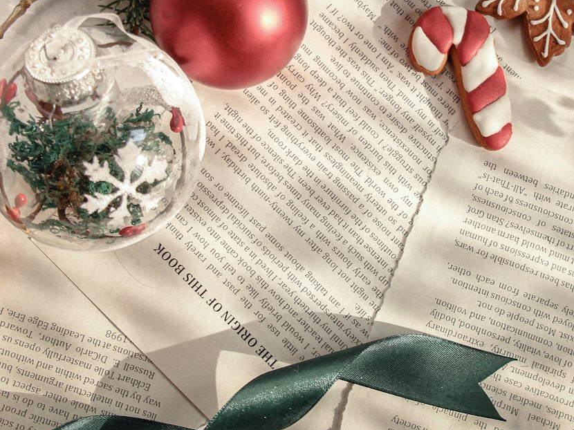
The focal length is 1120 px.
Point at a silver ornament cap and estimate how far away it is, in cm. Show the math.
Position in the image: (63, 66)
Opposite edges: (61, 25), (63, 107)
Apparent size = √((63 - 61)² + (107 - 25)²) = 82 px
Physical size ≈ 2.6 cm
Depth = focal length · physical size / apparent size = 1120 · 2.6 / 82 = 35.5 cm
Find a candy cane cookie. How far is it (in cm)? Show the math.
Position in the image: (467, 68)
Opposite edges: (433, 7), (506, 142)
Apparent size = √((506 - 433)² + (142 - 7)²) = 153 px
Physical size ≈ 6.0 cm
Depth = focal length · physical size / apparent size = 1120 · 6.0 / 153 = 43.9 cm
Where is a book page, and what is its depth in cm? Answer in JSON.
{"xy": [298, 192], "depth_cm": 44.1}
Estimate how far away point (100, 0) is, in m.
0.438
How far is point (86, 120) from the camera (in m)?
0.372
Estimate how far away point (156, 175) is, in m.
0.384
